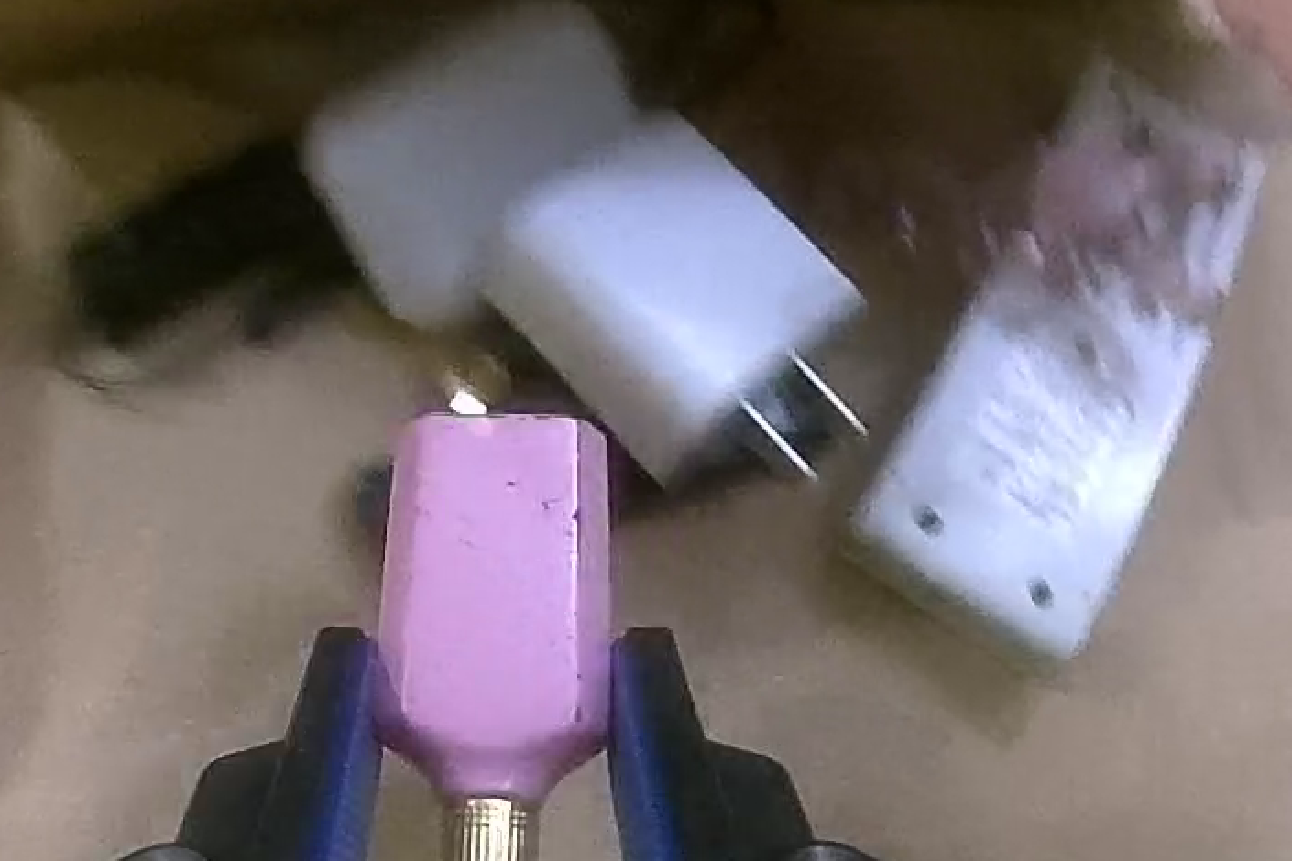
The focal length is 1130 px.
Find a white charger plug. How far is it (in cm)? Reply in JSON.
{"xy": [671, 292], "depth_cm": 16.9}
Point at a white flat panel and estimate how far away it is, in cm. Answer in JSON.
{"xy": [1056, 457], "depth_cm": 18.0}
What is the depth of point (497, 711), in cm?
10.9
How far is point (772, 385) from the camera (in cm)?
17.1
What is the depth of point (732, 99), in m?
0.209
